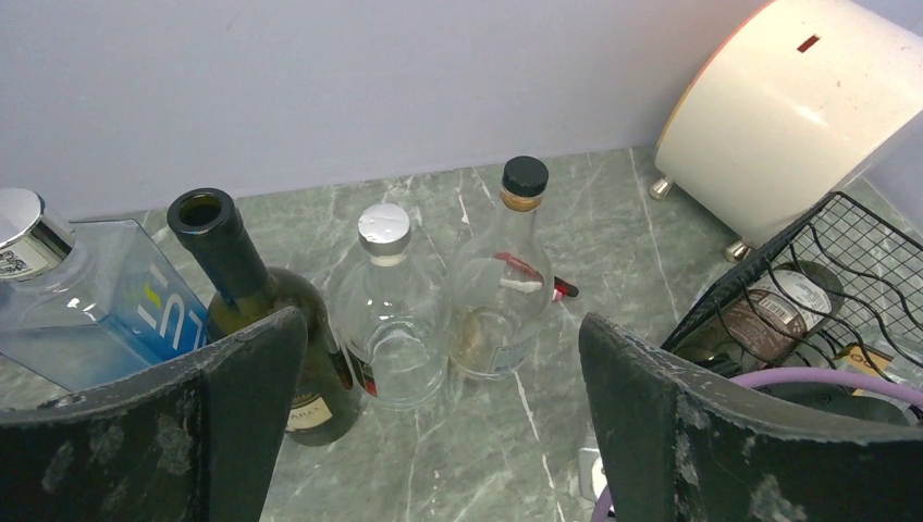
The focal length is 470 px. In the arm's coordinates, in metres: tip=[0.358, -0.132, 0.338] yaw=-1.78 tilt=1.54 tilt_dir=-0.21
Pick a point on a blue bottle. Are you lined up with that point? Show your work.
Blue bottle: at (100, 312)
Going straight down, the gripper lands at: (426, 509)
Gap right in the image ≈ -0.152 m
Gap up in the image ≈ 0.030 m
Image right, in the arm's axes = (cos(yaw), sin(yaw)) = (cos(-1.78), sin(-1.78)) = (-0.208, -0.978)
Image up, in the arm's axes = (-sin(yaw), cos(yaw)) = (0.978, -0.208)
Move = gap right × image right + gap up × image up = -0.152 × (-0.208, -0.978) + 0.030 × (0.978, -0.208) = (0.061, 0.142) m
Goal = tip + move = (0.358, -0.132) + (0.061, 0.142) = (0.419, 0.010) m
Distance to move = √(0.061² + 0.142²) = 0.155 m
Lined up (within 0.02 m)? 0.155 ≥ 0.02, so no
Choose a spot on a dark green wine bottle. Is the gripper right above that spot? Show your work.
Dark green wine bottle: at (258, 288)
Going straight down, the gripper lands at: (426, 509)
Gap right in the image ≈ -0.102 m
Gap up in the image ≈ 0.069 m
Image right, in the arm's axes = (cos(yaw), sin(yaw)) = (cos(-1.78), sin(-1.78)) = (-0.208, -0.978)
Image up, in the arm's axes = (-sin(yaw), cos(yaw)) = (0.978, -0.208)
Move = gap right × image right + gap up × image up = -0.102 × (-0.208, -0.978) + 0.069 × (0.978, -0.208) = (0.089, 0.085) m
Goal = tip + move = (0.358, -0.132) + (0.089, 0.085) = (0.447, -0.047) m
Distance to move = √(0.089² + 0.085²) = 0.123 m
Lined up (within 0.02 m)? 0.123 ≥ 0.02, so no
